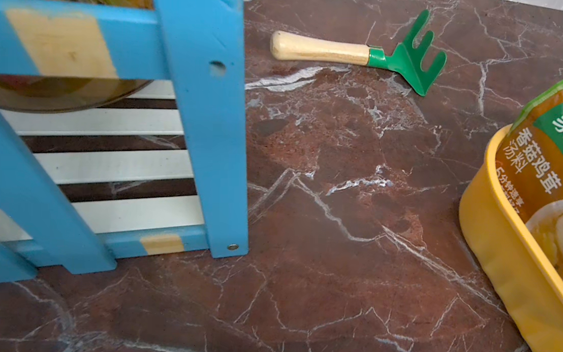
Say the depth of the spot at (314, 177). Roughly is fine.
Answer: About 0.26 meters
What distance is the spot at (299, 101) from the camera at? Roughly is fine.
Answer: About 0.29 meters
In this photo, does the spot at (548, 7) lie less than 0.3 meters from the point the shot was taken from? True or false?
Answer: False
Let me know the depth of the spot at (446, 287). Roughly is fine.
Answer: About 0.22 meters
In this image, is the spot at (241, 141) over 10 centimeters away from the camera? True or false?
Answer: True
